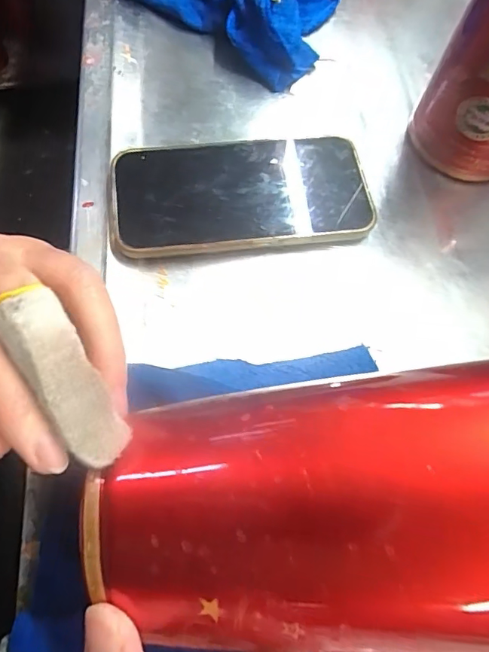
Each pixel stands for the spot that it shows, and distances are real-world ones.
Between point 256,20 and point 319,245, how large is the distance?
16.7cm

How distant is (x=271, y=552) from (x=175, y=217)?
202 millimetres

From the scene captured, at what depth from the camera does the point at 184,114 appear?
328mm

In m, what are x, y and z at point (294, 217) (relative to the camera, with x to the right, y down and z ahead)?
(0.026, -0.069, 0.292)

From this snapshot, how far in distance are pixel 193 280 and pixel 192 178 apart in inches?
2.64

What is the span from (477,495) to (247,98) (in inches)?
11.51

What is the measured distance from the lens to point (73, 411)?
144 mm

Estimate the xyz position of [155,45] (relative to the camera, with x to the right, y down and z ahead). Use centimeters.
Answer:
(-7.4, -22.2, 34.9)

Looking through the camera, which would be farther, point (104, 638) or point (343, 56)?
point (343, 56)

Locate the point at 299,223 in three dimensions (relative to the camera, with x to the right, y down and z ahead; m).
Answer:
(0.028, -0.065, 0.291)

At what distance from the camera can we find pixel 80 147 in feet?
1.00

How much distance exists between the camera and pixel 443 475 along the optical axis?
154 mm

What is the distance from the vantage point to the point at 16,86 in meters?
1.09

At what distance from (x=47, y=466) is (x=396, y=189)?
0.28 meters

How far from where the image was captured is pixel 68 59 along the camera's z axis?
1.08 m

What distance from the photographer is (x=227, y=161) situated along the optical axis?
30.3 centimetres

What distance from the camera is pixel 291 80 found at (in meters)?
0.34

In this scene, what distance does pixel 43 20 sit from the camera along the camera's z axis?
3.547 feet

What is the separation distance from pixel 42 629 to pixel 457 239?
29.5 centimetres
